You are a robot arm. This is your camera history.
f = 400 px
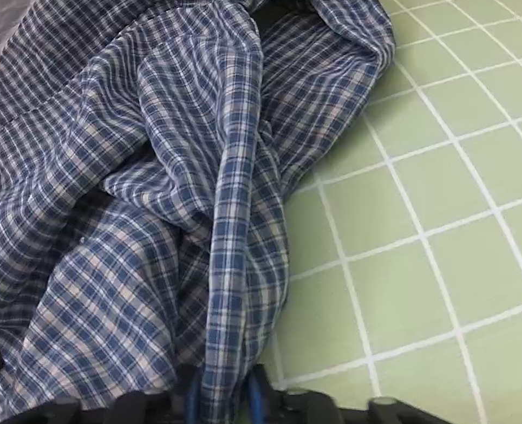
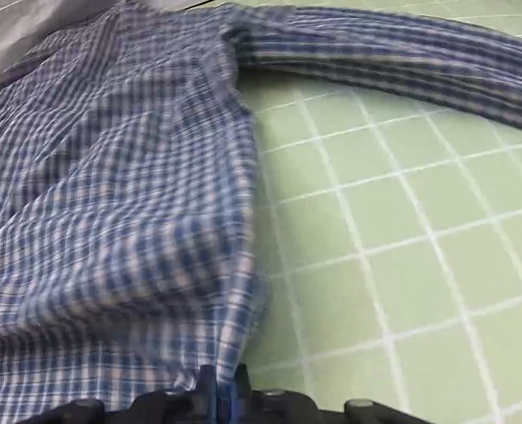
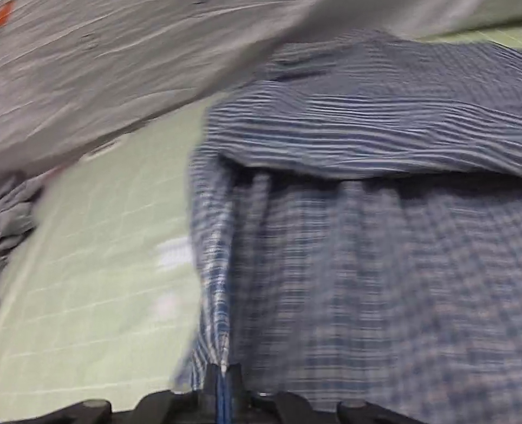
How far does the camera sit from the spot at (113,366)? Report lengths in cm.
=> 29.3
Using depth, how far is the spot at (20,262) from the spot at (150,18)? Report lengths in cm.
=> 42.3
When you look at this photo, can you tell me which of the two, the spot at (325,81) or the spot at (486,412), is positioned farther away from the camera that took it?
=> spot at (325,81)
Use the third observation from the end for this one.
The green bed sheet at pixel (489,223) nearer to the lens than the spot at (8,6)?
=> yes
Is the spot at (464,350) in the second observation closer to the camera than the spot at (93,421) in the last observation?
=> no
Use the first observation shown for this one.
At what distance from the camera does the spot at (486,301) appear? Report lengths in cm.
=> 14.1
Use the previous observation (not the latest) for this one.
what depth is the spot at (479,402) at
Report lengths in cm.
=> 10.2
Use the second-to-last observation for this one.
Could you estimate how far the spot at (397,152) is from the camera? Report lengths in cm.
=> 17.9
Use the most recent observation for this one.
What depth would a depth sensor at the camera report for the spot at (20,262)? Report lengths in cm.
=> 49.4
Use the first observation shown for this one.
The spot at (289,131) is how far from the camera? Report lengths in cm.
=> 21.4
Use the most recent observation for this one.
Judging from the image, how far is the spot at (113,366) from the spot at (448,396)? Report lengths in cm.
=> 24.7
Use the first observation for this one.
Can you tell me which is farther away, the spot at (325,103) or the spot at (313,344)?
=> spot at (325,103)
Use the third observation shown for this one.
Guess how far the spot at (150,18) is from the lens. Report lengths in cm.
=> 58.5
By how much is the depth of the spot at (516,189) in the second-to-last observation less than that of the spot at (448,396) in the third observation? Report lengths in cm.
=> 2.5
